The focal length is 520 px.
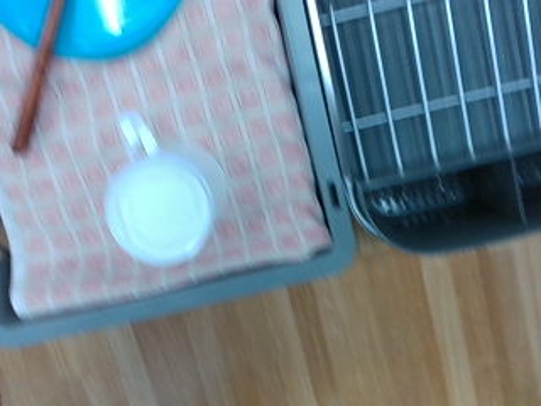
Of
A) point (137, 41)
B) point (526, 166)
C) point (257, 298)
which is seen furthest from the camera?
point (257, 298)

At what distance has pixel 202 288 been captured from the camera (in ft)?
1.30

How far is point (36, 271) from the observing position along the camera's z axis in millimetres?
416

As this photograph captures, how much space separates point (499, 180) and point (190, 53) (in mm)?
245

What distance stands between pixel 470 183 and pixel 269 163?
0.579 ft

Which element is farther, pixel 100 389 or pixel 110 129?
pixel 100 389

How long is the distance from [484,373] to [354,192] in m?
0.29

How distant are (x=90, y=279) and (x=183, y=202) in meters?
0.13

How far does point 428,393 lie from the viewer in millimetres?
537

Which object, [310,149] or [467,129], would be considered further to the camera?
[467,129]

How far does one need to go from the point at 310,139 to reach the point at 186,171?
0.10 m

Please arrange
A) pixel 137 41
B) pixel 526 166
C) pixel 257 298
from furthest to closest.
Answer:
1. pixel 257 298
2. pixel 526 166
3. pixel 137 41

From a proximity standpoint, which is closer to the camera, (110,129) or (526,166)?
(110,129)

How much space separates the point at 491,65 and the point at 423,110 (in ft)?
0.22

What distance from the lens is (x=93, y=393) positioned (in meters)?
0.54

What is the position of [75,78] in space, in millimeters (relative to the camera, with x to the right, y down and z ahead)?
(-156, -94, 397)

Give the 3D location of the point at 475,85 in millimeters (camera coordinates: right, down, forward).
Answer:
(168, -100, 445)

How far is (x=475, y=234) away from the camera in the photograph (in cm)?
36.7

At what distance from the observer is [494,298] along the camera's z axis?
1.699ft

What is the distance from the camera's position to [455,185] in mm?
445

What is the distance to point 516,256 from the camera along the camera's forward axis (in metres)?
0.51

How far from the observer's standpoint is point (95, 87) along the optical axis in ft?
1.30

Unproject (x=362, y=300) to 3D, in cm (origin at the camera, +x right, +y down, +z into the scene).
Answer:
(8.4, 9.9, 52.0)
